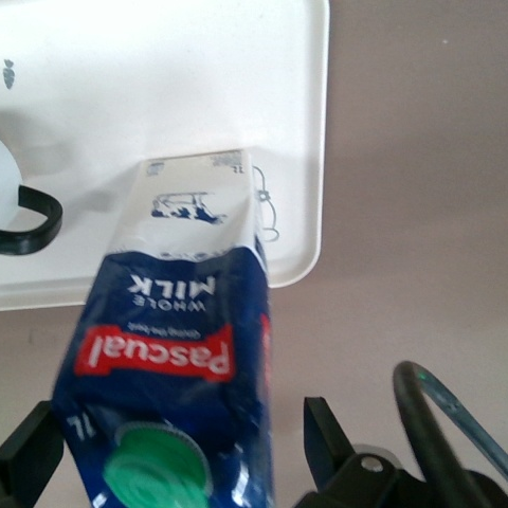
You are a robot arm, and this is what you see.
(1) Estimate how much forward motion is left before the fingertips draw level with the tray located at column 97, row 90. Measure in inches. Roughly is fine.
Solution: The along-axis distance from the fingertips to the tray located at column 97, row 90 works out to 4 inches.
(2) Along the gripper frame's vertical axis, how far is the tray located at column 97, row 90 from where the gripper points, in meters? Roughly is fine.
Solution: The up/down move of the end effector in its own frame that lines it up with the tray located at column 97, row 90 is 0.15 meters up.
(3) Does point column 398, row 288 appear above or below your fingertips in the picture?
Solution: Point column 398, row 288 appears above the fingertips in the picture.
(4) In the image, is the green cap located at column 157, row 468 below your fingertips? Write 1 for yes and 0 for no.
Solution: 1.
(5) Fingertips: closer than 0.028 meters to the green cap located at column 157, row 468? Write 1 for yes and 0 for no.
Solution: 0
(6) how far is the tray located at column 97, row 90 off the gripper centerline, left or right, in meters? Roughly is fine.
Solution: The lateral offset of the tray located at column 97, row 90 from the gripper fingertips is 0.06 meters to the left.
